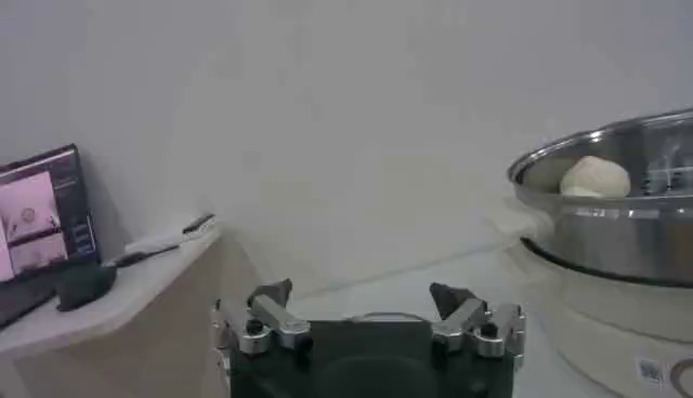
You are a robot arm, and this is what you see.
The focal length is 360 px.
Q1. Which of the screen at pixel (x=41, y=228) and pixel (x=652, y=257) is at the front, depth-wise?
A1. pixel (x=652, y=257)

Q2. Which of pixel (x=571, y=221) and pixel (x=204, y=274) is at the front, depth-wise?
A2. pixel (x=571, y=221)

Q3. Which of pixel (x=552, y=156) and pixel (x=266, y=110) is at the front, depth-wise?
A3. pixel (x=552, y=156)

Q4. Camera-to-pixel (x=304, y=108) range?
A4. 696 millimetres

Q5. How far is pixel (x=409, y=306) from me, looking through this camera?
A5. 629 millimetres

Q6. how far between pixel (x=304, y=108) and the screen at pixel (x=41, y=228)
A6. 595 millimetres

